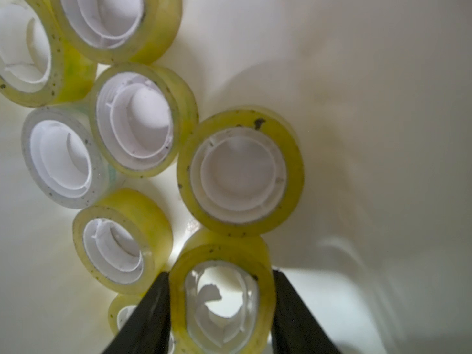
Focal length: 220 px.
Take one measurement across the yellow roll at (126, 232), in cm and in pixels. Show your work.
Real span ≈ 5.1 cm
Edge pixels: (93, 276), (151, 200)
Span in pixels = √((151 − 93)² + (276 − 200)²) = 96 px
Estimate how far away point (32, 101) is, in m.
0.096
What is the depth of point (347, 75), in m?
0.077
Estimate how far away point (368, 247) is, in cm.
9.1
